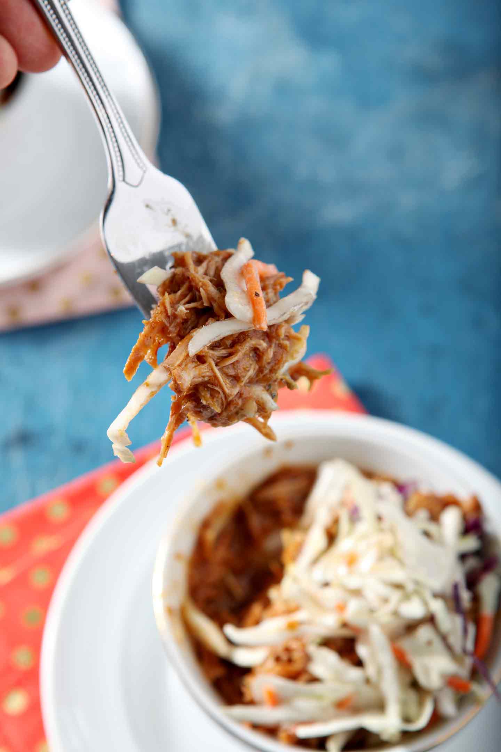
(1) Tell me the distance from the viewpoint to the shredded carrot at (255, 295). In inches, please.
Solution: about 10.0 inches
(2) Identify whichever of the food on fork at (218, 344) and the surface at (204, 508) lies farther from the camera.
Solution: the surface at (204, 508)
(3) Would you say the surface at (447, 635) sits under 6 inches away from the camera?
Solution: no
